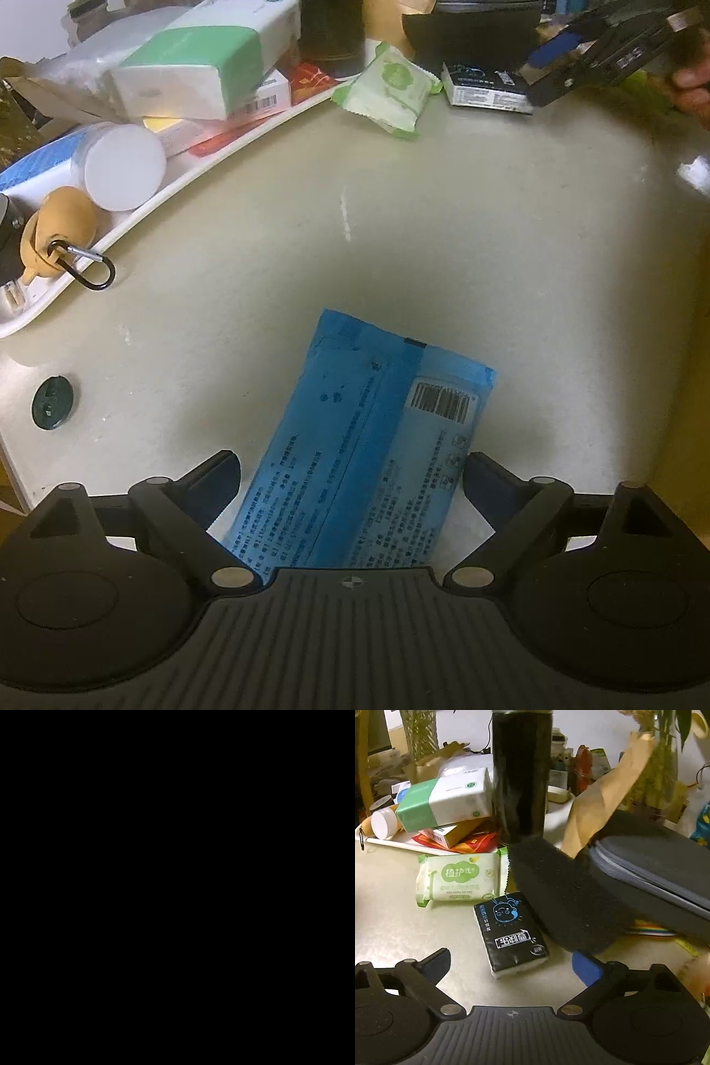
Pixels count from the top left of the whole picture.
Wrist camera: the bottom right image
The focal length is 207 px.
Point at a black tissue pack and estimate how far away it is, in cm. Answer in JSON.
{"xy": [511, 933], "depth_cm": 17.8}
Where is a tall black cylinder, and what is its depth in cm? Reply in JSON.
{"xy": [522, 773], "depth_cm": 18.7}
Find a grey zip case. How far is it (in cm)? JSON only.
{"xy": [661, 870], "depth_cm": 15.1}
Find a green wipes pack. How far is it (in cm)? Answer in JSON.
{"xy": [460, 878], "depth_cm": 22.0}
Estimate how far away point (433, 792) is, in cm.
24.2
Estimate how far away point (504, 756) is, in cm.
17.8
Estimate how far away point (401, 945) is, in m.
0.200
